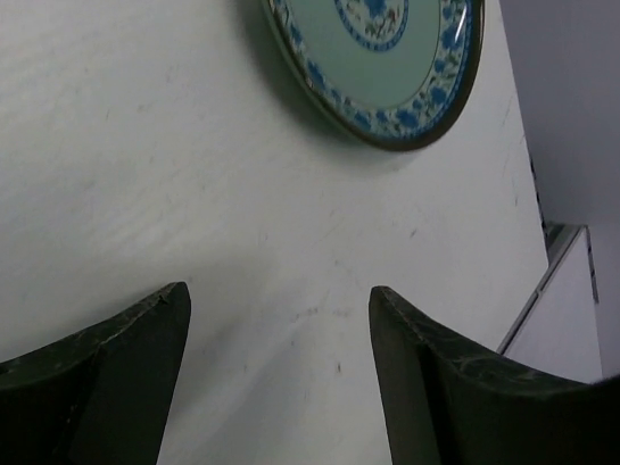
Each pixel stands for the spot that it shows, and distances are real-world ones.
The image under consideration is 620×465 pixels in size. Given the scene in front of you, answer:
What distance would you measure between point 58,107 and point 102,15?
31 millimetres

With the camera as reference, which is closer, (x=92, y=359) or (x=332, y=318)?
(x=92, y=359)

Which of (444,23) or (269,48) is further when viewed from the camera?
(444,23)

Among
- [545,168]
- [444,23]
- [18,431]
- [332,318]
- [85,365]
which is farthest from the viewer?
[545,168]

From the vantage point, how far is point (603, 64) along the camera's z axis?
33.0cm

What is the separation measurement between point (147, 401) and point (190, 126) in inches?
3.52

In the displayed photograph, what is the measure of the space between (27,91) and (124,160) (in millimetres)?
31

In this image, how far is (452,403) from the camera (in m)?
0.072

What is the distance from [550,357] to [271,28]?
1.186ft

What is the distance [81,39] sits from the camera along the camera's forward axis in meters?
0.127

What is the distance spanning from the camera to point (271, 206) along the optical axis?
0.580 ft

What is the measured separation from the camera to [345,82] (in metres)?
0.195

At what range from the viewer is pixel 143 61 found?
0.139 metres

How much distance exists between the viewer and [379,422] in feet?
0.766

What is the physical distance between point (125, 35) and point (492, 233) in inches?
10.06

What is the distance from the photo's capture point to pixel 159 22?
0.142m

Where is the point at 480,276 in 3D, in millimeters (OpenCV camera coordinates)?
(113, 29, 299)

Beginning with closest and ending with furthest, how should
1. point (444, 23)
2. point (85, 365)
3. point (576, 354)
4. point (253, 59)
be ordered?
point (85, 365) → point (253, 59) → point (444, 23) → point (576, 354)

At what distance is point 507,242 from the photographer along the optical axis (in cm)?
32.4

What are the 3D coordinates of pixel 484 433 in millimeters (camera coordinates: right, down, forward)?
(23, 27, 60)

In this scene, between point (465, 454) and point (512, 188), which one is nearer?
point (465, 454)

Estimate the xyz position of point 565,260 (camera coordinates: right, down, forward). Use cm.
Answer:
(22.4, 2.5, 39.6)

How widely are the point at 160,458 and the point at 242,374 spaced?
41 millimetres
